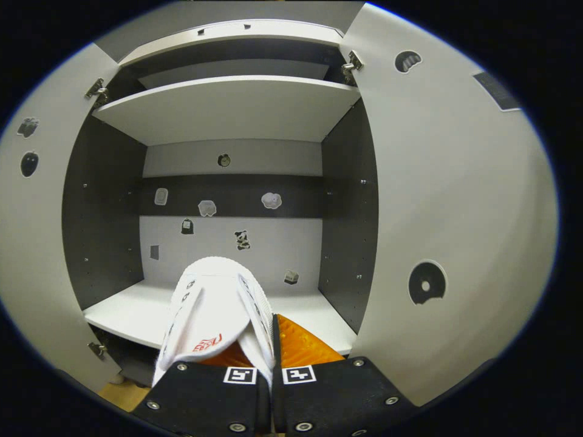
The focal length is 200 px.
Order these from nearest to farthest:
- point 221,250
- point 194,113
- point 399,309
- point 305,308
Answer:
point 399,309 < point 194,113 < point 305,308 < point 221,250

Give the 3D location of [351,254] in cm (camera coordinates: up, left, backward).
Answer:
(-7.1, -11.0, -33.3)

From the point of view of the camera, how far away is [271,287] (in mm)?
490

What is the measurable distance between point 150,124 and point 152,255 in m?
0.39

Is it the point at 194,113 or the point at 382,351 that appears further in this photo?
the point at 194,113

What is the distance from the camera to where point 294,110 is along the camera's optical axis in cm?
32.9

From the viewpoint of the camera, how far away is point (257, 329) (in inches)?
3.77

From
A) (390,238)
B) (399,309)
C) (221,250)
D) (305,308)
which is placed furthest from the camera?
(221,250)

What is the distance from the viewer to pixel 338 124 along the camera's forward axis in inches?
14.54

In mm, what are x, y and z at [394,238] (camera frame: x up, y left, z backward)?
(-23, -109, -184)

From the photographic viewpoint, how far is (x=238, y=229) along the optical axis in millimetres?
474

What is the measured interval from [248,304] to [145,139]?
1.705 feet

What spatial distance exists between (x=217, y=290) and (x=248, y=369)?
6.8 centimetres

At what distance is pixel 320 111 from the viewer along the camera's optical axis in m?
0.33

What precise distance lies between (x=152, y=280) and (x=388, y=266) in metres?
0.58

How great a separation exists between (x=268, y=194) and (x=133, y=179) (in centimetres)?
36.8

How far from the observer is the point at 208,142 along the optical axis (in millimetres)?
451

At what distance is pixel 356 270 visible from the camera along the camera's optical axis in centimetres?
31.0

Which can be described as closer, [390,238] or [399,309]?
[399,309]

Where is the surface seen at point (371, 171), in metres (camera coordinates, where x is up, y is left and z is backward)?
(0.080, -0.123, -0.270)

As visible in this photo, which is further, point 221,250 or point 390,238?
point 221,250

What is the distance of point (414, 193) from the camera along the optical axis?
15.6 cm

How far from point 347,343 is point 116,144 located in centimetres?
63.9
